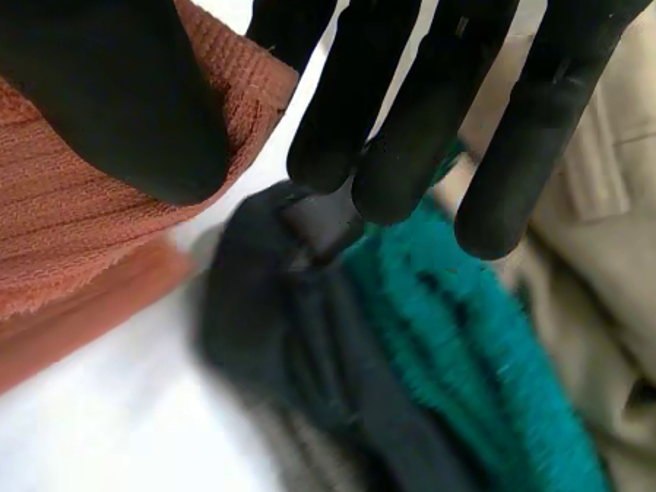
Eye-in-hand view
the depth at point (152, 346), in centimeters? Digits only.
22.8
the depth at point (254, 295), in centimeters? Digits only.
22.0
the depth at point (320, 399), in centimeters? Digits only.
20.7
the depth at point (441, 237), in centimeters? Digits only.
17.5
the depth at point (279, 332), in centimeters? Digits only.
21.0
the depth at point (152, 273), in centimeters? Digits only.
23.8
